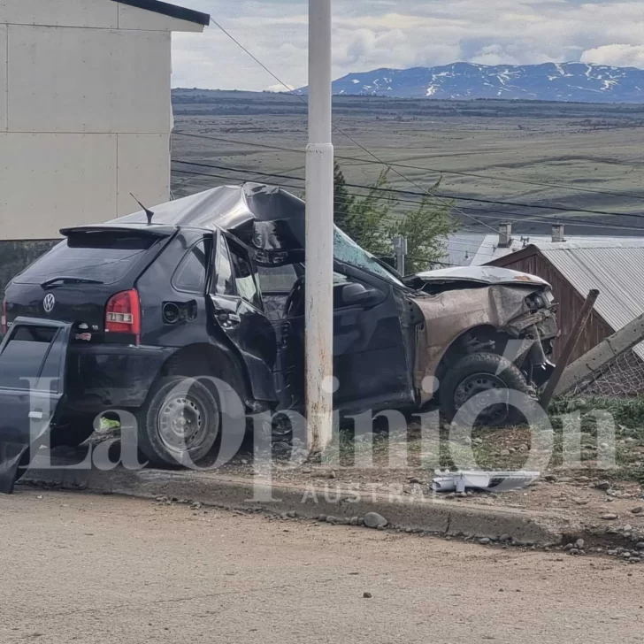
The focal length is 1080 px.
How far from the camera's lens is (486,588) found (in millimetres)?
5266

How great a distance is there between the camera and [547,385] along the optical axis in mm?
8789

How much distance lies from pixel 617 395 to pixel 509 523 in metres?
5.06

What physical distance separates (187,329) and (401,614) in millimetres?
3295

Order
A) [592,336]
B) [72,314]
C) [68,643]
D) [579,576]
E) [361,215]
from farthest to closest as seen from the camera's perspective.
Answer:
[361,215] → [592,336] → [72,314] → [579,576] → [68,643]

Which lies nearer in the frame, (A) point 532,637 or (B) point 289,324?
(A) point 532,637

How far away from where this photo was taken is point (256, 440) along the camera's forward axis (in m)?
8.32

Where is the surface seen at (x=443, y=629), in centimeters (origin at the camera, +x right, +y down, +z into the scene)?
(52, 132, 464)

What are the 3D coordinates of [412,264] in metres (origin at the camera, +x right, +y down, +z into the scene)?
(5.78, -3.70, 68.81)

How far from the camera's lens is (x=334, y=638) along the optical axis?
14.9 ft

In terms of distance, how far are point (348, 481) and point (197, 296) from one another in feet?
5.66

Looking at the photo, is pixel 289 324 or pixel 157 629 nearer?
pixel 157 629

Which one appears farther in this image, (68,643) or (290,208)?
(290,208)

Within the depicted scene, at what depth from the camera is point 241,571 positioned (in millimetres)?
5539

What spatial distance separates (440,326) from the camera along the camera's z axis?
28.8 feet

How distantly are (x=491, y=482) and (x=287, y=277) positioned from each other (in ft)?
8.87

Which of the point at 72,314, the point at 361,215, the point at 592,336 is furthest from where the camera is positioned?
the point at 361,215

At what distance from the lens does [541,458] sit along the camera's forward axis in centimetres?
753

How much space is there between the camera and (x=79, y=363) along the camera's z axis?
739 cm

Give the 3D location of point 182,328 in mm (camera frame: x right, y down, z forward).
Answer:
(-978, 47, 7570)

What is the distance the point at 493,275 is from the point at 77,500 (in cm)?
420

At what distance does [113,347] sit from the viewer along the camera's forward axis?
24.2ft

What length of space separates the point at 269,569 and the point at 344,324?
3.25 metres
